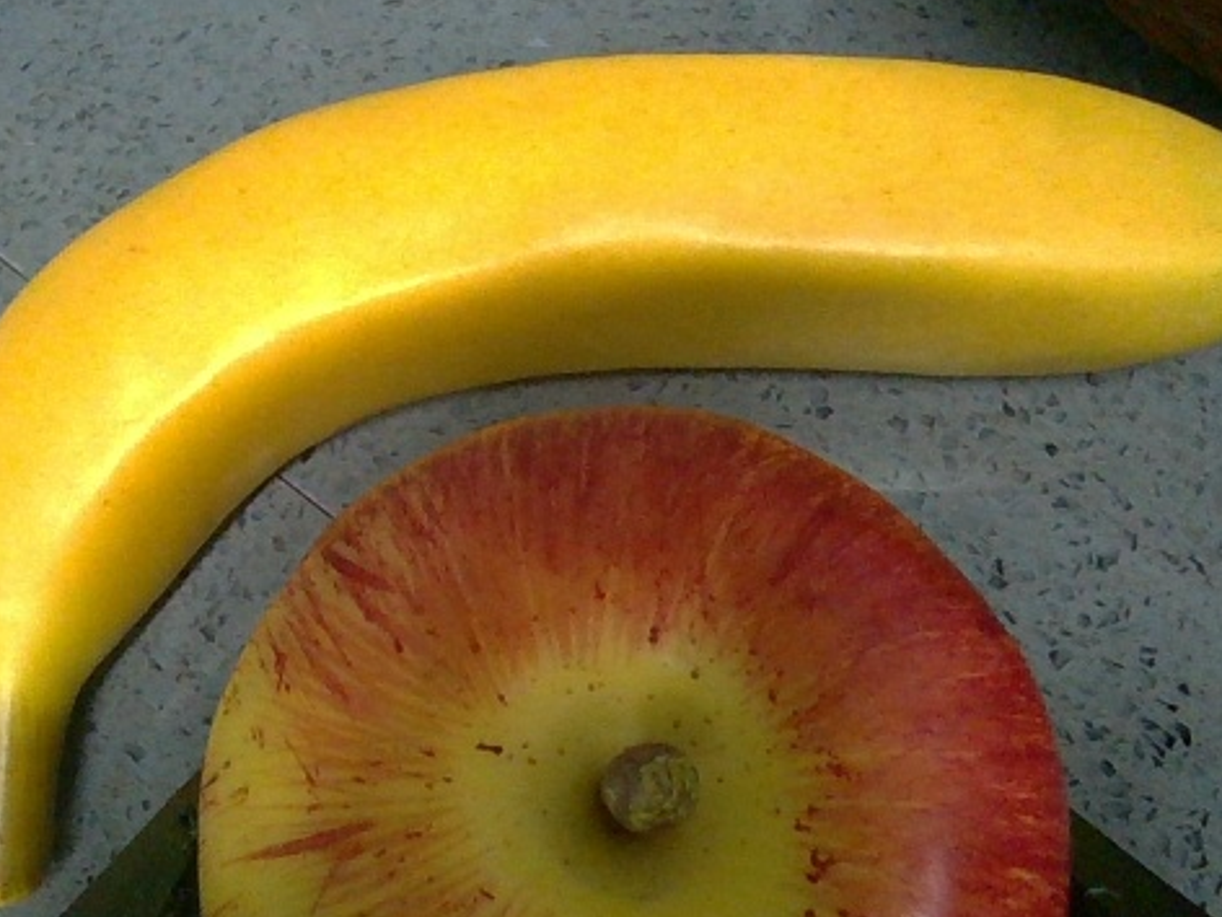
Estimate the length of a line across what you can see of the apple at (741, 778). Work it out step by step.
Physical size: about 5.9 cm
Opposite edges: (203, 778), (1062, 778)
Size in pixels = 1062 - 203 = 859 px
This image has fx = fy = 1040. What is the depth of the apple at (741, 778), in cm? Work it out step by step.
Depth = focal length * physical size / size in pixels = 1040 * 5.9 / 859 = 7.1 cm
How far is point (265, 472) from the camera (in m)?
0.143
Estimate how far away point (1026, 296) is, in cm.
12.1
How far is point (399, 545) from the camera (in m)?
0.073
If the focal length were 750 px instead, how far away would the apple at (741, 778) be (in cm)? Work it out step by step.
Depth = focal length * physical size / size in pixels = 750 * 5.9 / 859 = 5.2 cm
